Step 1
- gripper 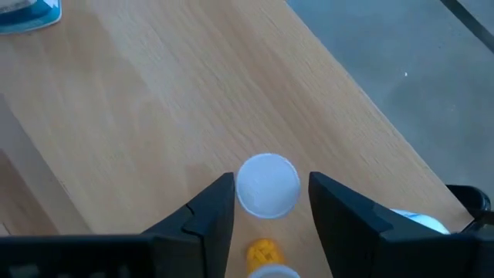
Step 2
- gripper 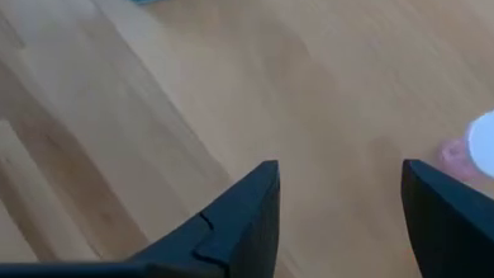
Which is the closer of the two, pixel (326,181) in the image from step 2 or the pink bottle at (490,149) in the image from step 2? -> pink bottle at (490,149) in the image from step 2
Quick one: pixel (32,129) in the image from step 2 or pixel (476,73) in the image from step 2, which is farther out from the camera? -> pixel (32,129) in the image from step 2
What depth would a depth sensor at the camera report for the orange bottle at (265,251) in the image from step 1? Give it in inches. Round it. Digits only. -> 6
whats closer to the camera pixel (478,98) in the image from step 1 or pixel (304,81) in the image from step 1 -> pixel (304,81) in the image from step 1
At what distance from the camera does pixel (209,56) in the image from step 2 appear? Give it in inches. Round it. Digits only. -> 10
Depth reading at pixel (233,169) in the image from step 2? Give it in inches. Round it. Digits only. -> 9
